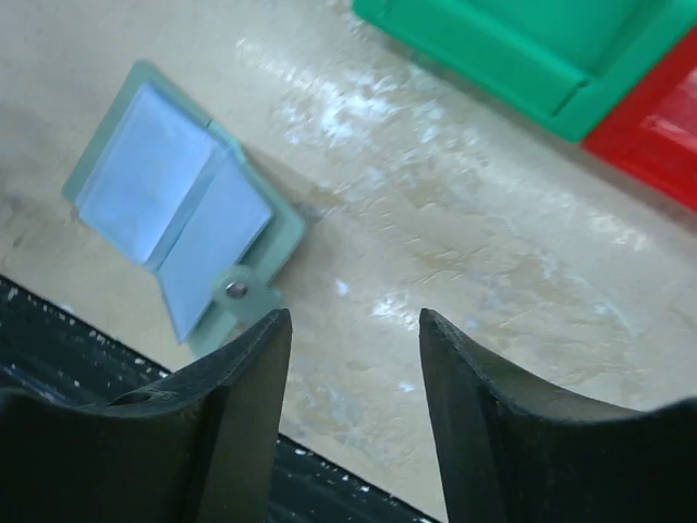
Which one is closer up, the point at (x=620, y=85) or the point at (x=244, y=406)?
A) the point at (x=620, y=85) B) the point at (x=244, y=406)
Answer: B
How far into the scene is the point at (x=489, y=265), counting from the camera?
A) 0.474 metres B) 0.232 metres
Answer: B
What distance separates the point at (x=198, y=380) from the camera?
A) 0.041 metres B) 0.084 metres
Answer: B
